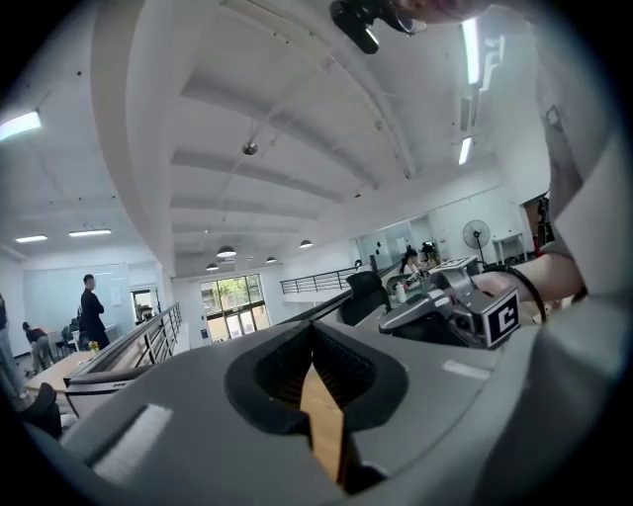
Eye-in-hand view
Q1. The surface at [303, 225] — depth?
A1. Approx. 23.1 ft.

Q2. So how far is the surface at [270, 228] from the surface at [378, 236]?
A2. Approx. 15.2 ft.

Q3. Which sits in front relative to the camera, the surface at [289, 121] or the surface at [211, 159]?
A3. The surface at [289, 121].

